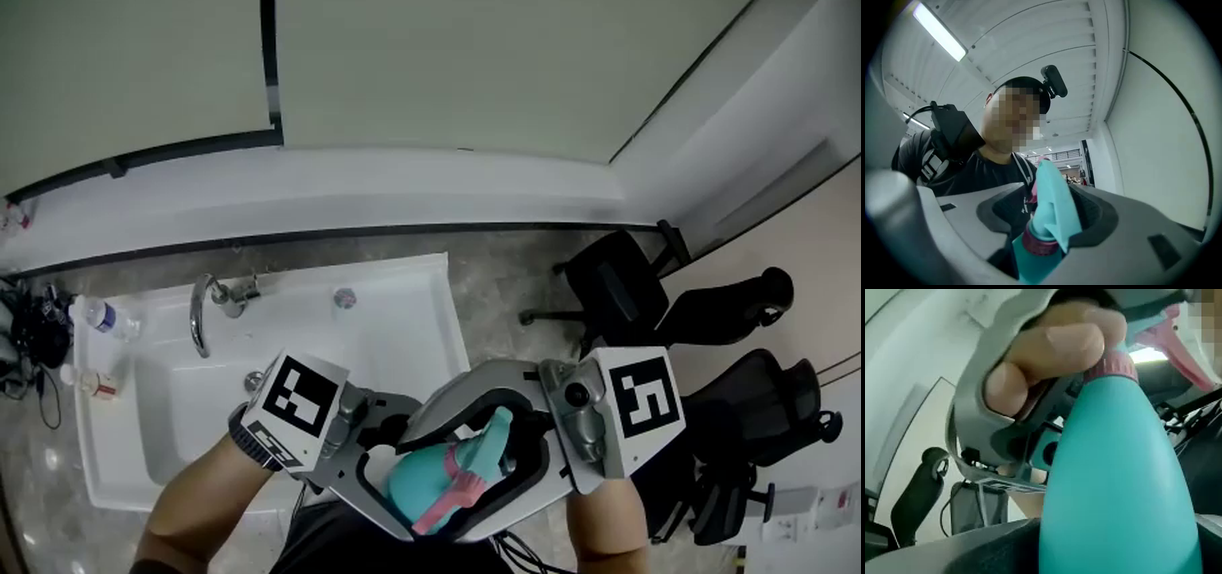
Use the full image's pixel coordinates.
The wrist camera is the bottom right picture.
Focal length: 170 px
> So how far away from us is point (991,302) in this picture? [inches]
approximately 88.6 inches
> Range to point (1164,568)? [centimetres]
approximately 4.7 centimetres
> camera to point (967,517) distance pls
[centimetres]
approximately 130.1 centimetres
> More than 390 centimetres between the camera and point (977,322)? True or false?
false
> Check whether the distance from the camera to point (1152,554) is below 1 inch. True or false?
false
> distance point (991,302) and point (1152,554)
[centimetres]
approximately 299.4 centimetres
